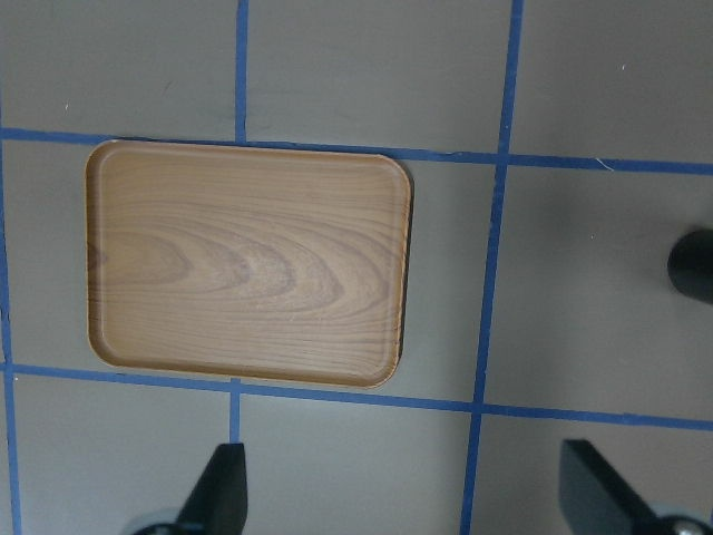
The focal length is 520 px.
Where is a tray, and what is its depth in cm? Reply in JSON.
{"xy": [251, 262], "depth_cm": 50.4}
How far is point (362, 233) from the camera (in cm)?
49.1
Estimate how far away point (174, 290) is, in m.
0.51
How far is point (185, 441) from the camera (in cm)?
54.0
